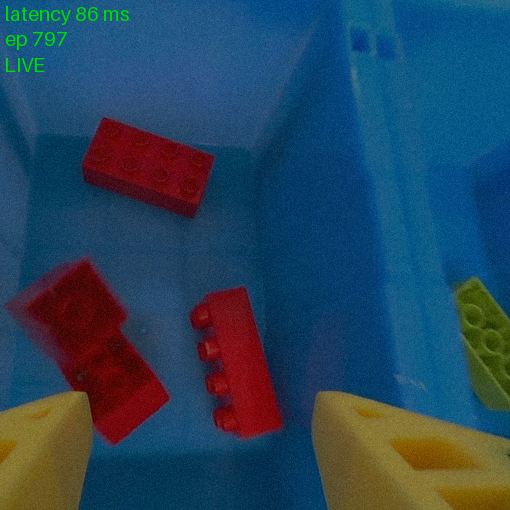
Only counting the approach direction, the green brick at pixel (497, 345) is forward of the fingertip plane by 4.2 in.
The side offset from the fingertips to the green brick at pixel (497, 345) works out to 6.2 in right.
